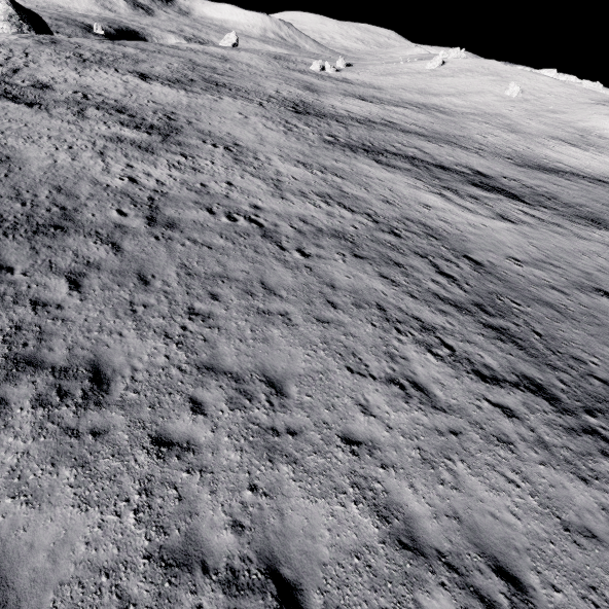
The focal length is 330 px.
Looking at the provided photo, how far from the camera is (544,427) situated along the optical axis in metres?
8.98

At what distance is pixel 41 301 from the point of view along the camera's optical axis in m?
9.12

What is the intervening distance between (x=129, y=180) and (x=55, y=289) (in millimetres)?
9061

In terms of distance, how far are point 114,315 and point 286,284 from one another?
5.57m

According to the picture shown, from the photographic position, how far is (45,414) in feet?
22.1

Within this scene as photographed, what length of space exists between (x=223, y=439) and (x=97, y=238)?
945 cm

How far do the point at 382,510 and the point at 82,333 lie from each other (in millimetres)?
8359

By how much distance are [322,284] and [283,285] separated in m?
1.52

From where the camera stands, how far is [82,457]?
623cm

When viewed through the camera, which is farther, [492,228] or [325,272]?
[492,228]

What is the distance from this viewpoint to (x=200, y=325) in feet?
31.3

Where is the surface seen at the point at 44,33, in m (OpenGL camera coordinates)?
(-44.57, 46.41, -56.17)

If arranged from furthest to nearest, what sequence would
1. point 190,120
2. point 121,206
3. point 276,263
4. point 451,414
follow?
point 190,120 → point 121,206 → point 276,263 → point 451,414

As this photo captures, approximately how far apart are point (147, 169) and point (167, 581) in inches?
734

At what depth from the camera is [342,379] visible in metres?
8.98

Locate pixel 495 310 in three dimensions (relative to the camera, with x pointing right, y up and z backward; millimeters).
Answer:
(7504, -234, -13176)

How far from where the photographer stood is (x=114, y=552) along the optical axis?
522 centimetres

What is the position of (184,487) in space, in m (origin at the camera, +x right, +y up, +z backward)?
(-2.30, -3.49, -6.17)

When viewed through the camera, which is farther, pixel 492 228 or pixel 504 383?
pixel 492 228

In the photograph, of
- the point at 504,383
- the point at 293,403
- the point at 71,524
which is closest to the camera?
the point at 71,524

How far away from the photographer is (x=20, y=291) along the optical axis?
9274 millimetres

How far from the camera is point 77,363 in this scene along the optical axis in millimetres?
7809

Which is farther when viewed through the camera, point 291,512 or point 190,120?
point 190,120
